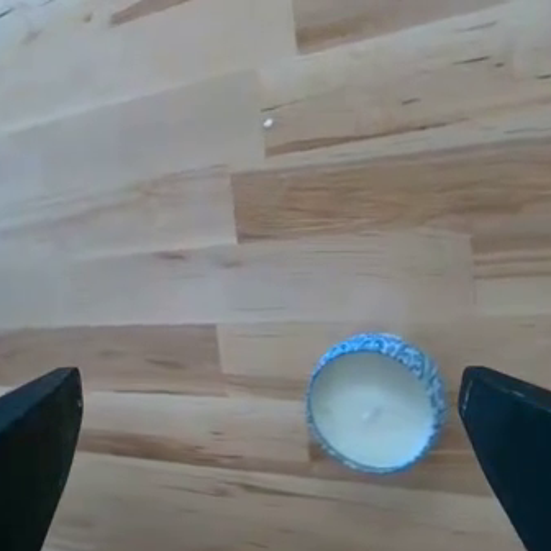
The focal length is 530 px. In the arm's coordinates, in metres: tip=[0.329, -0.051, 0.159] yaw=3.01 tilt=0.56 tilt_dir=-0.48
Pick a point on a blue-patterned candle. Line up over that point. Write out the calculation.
Blue-patterned candle: pixel (373, 402)
Spot straight below the gripper: (434, 280)
Gap right in the image ≈ -0.019 m
Gap up in the image ≈ -0.055 m
Image right, in the arm's axes = (cos(yaw), sin(yaw)) = (cos(3.01), sin(3.01)) = (-0.991, 0.131)
Image up, in the arm's axes = (-sin(yaw), cos(yaw)) = (-0.131, -0.991)
Move = gap right × image right + gap up × image up = -0.019 × (-0.991, 0.131) + (-0.055) × (-0.131, -0.991) = (0.026, 0.052) m
Goal = tip + move = (0.329, -0.051) + (0.026, 0.052) = (0.355, 0.001) m
Distance to move = √(0.026² + 0.052²) = 0.058 m
Lined up before moving (within 0.02 m)? 0.058 ≥ 0.02, so no
